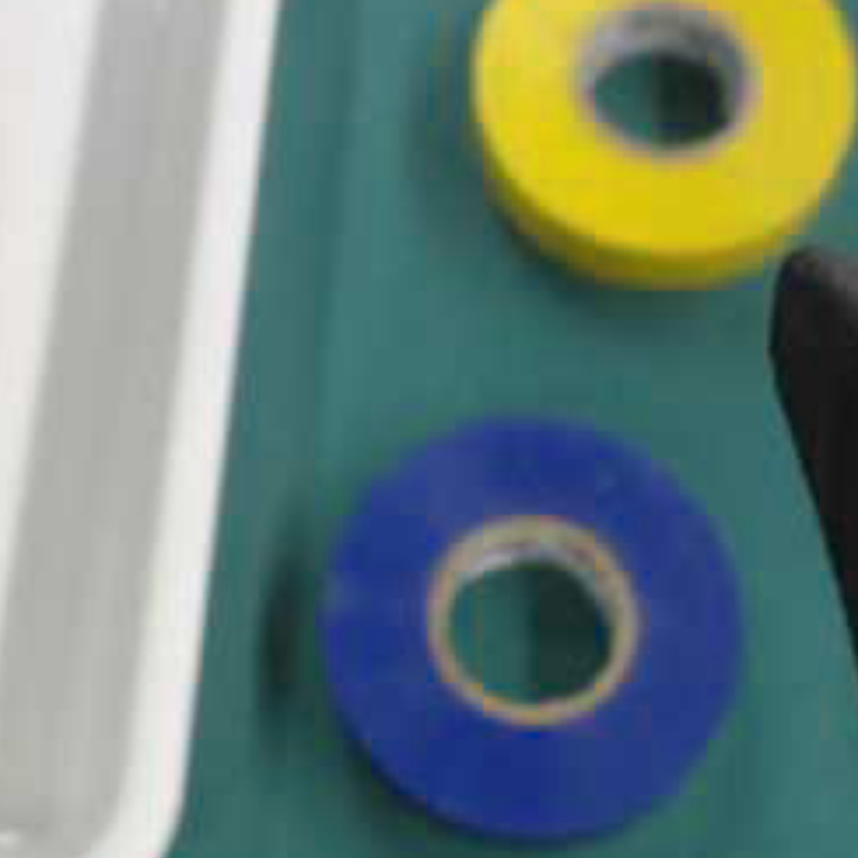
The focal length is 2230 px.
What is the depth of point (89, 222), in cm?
44.6
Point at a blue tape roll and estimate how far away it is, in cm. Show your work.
Location: (492, 495)
Edges: (347, 529), (713, 729)
Apparent size = √((713 - 347)² + (729 - 529)²) = 417 px
Physical size ≈ 7.3 cm
Distance = focal length × physical size / apparent size = 2230 × 7.3 / 417 = 39.0 cm
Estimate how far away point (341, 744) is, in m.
0.405
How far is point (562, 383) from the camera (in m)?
0.433
